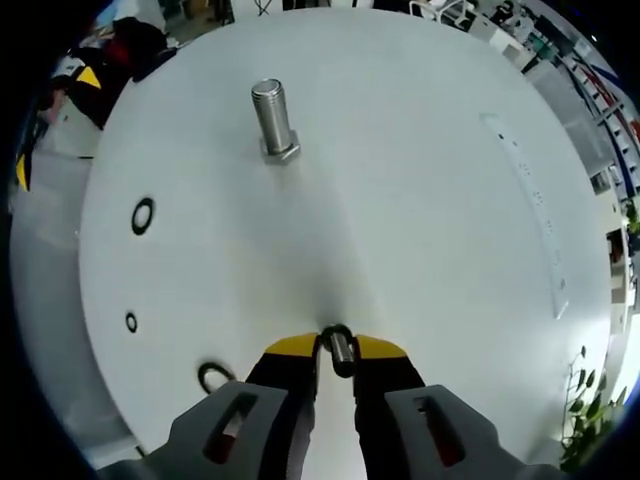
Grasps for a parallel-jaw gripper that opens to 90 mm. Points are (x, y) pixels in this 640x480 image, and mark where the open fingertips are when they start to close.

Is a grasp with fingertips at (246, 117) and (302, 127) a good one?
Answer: Yes

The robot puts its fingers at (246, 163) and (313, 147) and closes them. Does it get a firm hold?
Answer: No

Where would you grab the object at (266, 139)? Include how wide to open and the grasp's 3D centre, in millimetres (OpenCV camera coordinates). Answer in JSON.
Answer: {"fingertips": [[243, 131], [304, 116]], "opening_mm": 41, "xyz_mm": [-36, -80, 120]}

